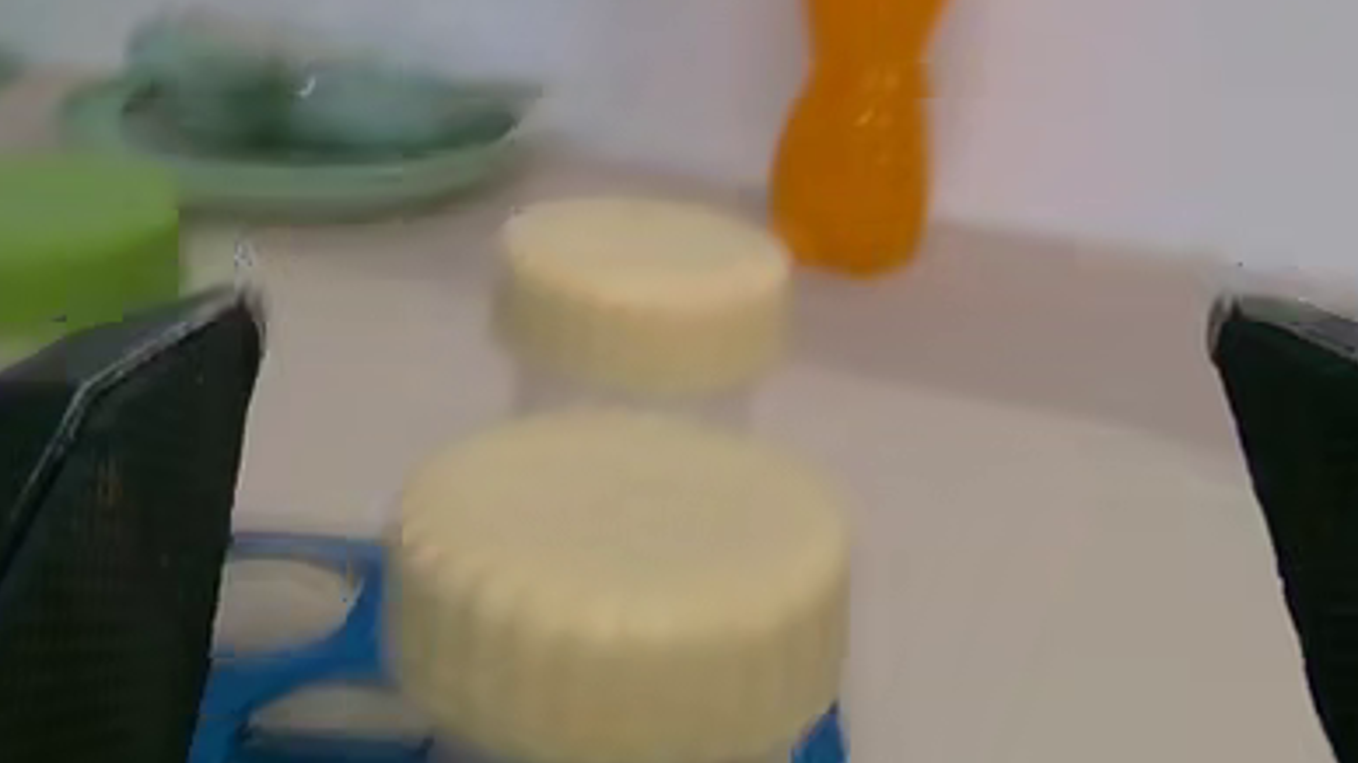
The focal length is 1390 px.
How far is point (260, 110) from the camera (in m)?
0.523
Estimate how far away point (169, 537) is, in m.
0.080
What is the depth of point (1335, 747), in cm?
8.5
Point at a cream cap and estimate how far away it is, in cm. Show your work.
Position in the image: (638, 299)
Endpoints: (498, 297), (785, 297)
Apparent size = 785 - 498 = 287 px
Real size ≈ 3.2 cm
Distance from the camera = focal length × real size / apparent size = 1390 × 3.2 / 287 = 15.5 cm
